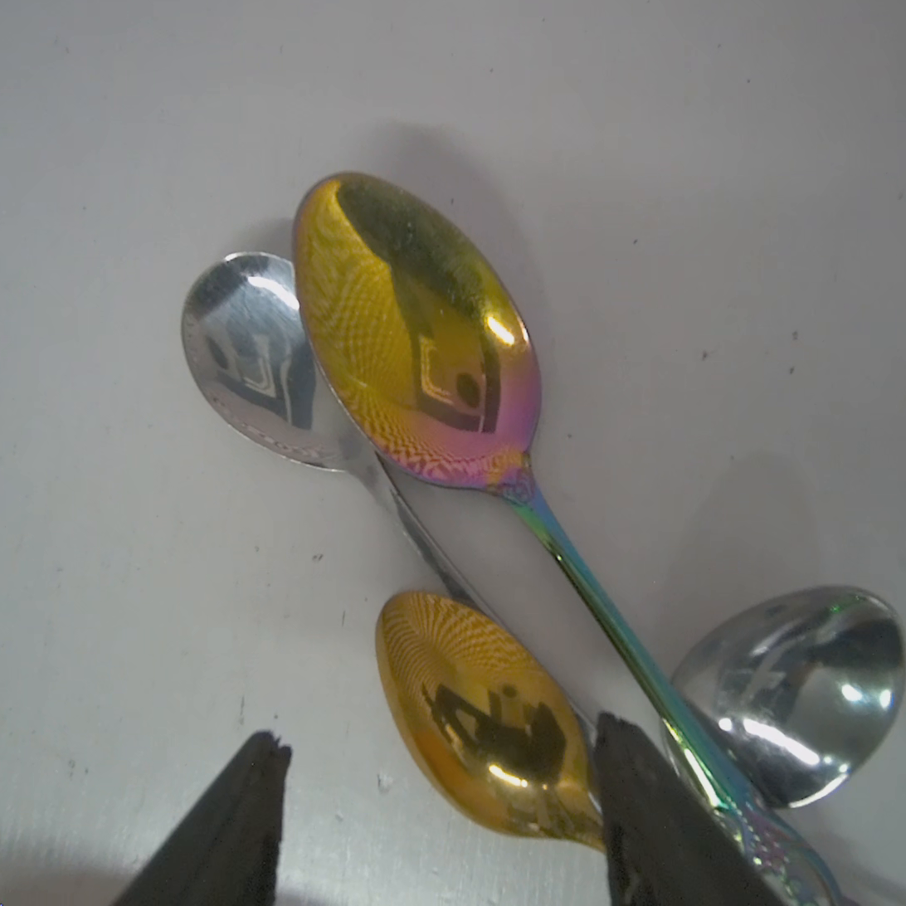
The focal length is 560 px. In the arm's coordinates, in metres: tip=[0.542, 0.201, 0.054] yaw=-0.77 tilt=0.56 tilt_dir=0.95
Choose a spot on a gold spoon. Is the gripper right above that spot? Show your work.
Gold spoon: at (484, 717)
Spot straight below the gripper: (426, 703)
Error right in the picture ~ 0.011 m
Error up in the picture ~ -0.002 m
Picture right, in the arm's axes = (cos(yaw), sin(yaw)) = (cos(-0.77), sin(-0.77)) = (0.718, -0.696)
Picture up, in the arm's axes = (-sin(yaw), cos(yaw)) = (0.696, 0.718)
Move = error right * picture right + error up * picture up = 0.011 * (0.718, -0.696) + (-0.002) * (0.696, 0.718) = (0.007, -0.009) m
Goal = tip + move = (0.542, 0.201) + (0.007, -0.009) = (0.549, 0.192) m
Distance to move = sqrt(0.007**2 + (-0.009)**2) = 0.011 m
Lined up (within 0.02 m)? 0.011 < 0.02, so yes
